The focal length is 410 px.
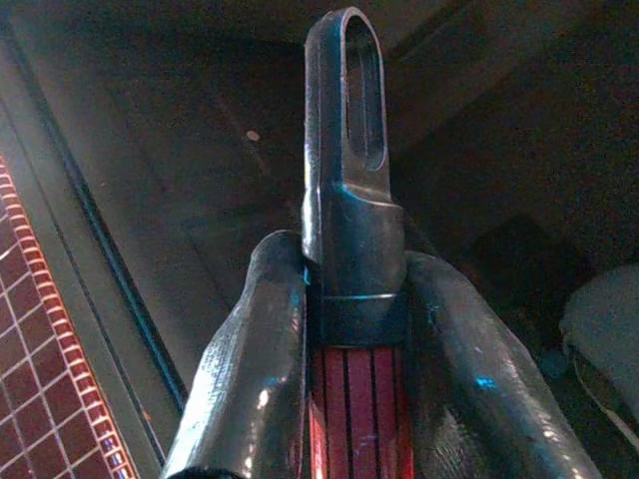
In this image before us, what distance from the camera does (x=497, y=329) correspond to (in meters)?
0.065

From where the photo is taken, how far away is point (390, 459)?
2.97 inches

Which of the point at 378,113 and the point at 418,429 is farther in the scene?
the point at 378,113

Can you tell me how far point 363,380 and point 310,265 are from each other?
2.4 cm

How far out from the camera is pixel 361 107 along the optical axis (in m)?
0.094

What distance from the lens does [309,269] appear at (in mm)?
81

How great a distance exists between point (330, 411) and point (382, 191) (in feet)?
0.149

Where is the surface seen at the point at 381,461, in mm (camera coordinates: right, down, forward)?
(11, 42, 75)

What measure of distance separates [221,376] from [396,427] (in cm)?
3.7

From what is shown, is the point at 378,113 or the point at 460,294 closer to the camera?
the point at 460,294

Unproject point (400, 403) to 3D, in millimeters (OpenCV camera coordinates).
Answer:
(15, 31, 76)

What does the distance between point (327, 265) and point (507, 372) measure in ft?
0.115

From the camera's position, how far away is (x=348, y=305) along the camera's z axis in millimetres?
76

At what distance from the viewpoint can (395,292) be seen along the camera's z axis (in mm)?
78

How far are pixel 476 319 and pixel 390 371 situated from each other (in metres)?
0.020

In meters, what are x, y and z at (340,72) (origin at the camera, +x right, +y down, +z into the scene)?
(0.004, -0.033, 0.082)

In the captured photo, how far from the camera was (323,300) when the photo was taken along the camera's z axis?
0.078 metres

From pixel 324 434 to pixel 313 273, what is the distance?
0.031 m

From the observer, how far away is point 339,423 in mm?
77

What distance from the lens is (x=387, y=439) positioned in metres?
0.075
